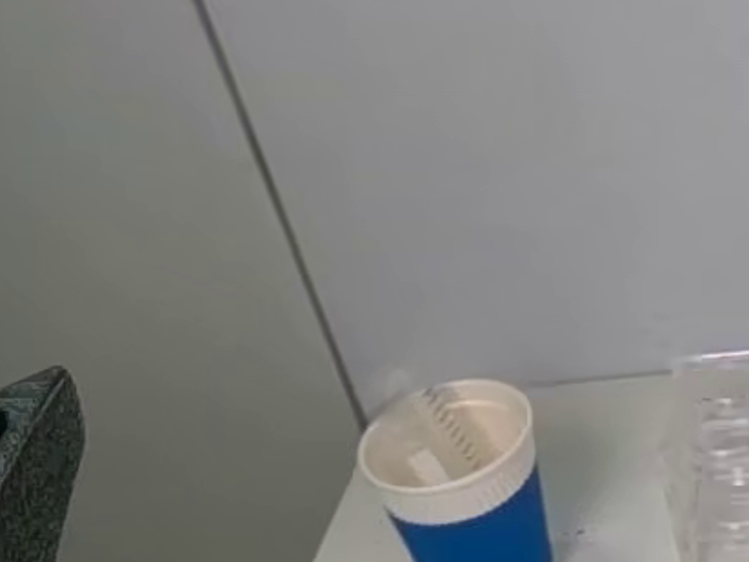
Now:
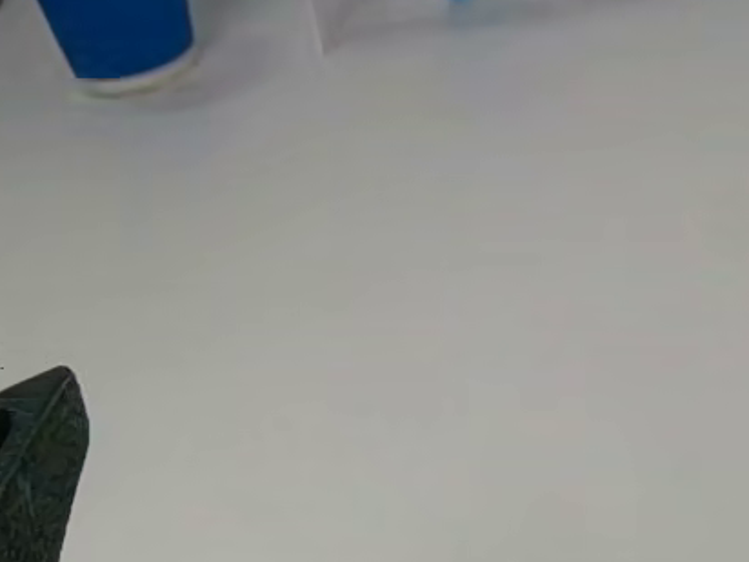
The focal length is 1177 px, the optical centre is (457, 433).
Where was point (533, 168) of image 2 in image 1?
out of view
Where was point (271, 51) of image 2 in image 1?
out of view
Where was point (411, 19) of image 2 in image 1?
out of view
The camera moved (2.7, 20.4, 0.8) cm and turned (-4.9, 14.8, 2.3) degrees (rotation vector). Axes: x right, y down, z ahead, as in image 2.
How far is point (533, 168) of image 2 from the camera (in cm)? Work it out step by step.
In image 1: out of view, so can't triangulate
Depth by eye ≈ 42.3 cm
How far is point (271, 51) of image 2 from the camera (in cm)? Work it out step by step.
In image 1: out of view, so can't triangulate
Depth by eye ≈ 54.1 cm
